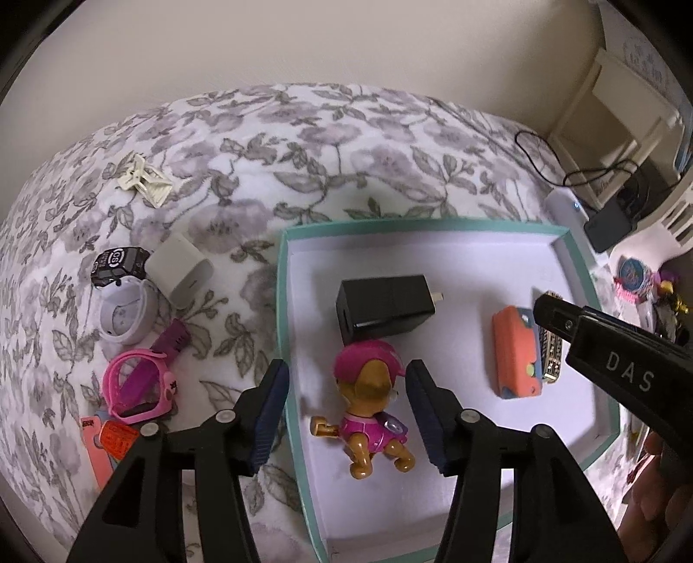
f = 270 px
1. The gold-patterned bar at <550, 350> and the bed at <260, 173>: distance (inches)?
11.9
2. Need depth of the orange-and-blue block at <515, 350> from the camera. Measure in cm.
15.9
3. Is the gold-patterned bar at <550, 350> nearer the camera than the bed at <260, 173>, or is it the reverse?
gold-patterned bar
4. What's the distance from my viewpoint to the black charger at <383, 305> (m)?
0.145
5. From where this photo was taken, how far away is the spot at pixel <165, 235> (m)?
0.197
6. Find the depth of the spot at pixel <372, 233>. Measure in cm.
19.0
